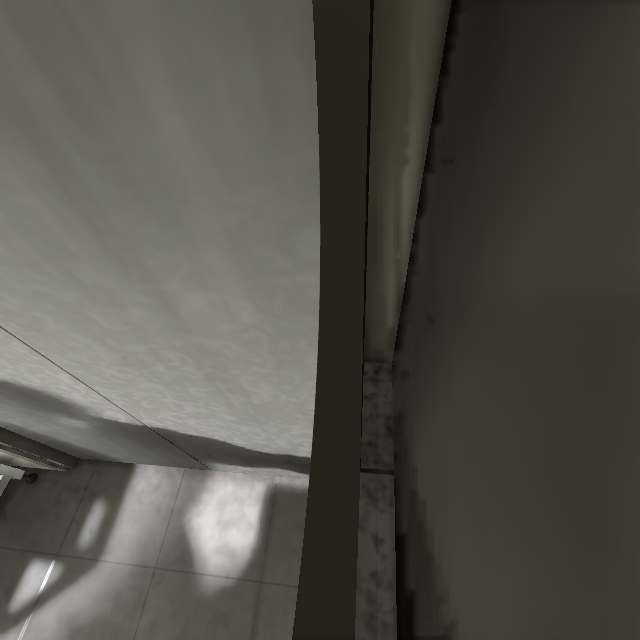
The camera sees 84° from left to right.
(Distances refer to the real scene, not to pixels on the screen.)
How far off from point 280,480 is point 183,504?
11.66 inches

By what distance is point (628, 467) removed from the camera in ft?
0.42

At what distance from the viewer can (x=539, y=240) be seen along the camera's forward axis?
202 millimetres

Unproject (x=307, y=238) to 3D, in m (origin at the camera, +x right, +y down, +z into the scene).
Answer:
(-0.010, -0.063, 0.273)

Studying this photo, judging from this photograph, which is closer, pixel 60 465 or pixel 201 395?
pixel 201 395

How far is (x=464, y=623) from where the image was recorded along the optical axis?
31.9 centimetres

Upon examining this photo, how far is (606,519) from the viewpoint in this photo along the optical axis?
14.0 cm

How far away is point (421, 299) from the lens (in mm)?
629

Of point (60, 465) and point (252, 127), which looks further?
point (60, 465)

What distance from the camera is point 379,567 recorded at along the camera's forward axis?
91.9cm

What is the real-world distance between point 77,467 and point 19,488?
0.592 feet

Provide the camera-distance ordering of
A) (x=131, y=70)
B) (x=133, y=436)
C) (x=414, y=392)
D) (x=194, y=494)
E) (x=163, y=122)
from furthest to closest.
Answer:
1. (x=194, y=494)
2. (x=133, y=436)
3. (x=414, y=392)
4. (x=163, y=122)
5. (x=131, y=70)

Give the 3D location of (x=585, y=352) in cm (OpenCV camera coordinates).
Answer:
(11.8, 1.4, 15.6)

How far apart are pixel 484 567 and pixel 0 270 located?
1.678ft

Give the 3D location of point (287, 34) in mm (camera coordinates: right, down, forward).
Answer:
(-16, -137, 168)

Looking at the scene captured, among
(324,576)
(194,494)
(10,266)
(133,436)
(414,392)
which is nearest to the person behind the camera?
(324,576)

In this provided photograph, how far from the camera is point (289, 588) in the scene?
0.91 metres

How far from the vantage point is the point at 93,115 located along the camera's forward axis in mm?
210

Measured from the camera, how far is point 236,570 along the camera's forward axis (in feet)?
3.09

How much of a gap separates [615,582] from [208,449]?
2.838 feet

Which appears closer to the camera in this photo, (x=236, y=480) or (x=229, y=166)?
(x=229, y=166)

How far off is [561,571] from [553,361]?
10.1 centimetres

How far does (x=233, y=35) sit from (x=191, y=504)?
116.6cm
